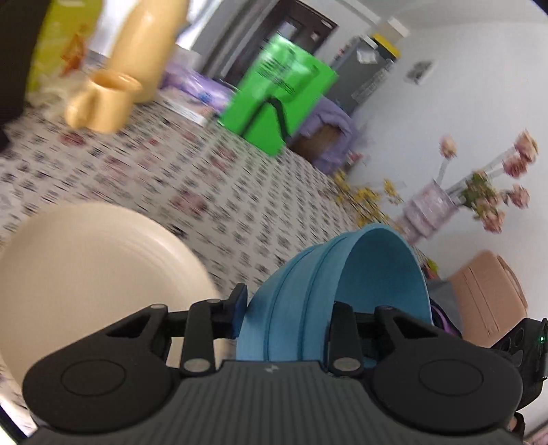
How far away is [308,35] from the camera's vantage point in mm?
3685

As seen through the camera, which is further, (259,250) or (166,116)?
(166,116)

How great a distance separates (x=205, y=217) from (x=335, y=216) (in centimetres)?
37.0

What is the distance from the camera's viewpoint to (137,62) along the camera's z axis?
364mm

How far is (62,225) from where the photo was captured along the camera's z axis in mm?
177

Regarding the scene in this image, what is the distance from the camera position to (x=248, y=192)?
0.456m

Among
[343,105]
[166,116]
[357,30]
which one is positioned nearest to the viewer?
[166,116]

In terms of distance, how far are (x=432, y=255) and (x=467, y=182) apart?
1.747ft

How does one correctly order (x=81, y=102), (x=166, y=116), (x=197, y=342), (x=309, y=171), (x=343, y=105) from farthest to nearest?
(x=343, y=105)
(x=309, y=171)
(x=166, y=116)
(x=81, y=102)
(x=197, y=342)

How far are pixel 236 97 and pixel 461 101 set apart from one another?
1.566 metres

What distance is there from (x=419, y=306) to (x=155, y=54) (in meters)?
0.565

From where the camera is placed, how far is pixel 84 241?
8.01 inches

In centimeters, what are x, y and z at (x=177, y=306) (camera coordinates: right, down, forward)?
(-9.1, 7.5, 22.3)

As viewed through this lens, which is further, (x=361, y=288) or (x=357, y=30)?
(x=357, y=30)

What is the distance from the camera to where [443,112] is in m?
1.348

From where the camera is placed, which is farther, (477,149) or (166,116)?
(477,149)

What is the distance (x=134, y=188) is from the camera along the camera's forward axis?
0.296m

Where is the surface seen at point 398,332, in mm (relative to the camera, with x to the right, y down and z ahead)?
(41, 34, 72)

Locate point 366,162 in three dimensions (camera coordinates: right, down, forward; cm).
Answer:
(80.0, -56.5, 203.7)

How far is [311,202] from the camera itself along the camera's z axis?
0.595m

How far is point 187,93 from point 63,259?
54.0 cm

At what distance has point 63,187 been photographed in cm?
22.3

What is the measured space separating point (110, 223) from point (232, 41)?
4.384 m
